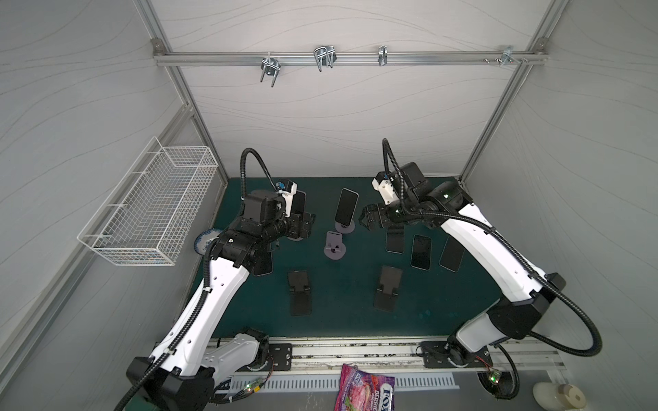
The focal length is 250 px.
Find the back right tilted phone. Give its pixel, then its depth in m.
(420, 257), 0.956 m
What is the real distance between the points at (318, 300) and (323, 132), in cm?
69.7
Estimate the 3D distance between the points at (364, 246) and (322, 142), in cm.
48.5
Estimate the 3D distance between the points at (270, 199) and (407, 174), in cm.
29.6
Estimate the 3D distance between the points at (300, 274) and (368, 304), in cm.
25.9
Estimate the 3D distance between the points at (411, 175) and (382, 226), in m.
0.15
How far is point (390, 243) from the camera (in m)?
1.00
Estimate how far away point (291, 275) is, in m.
0.81
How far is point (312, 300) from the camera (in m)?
0.86
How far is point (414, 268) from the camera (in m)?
0.94
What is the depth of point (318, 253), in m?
0.98
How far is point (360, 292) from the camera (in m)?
0.90
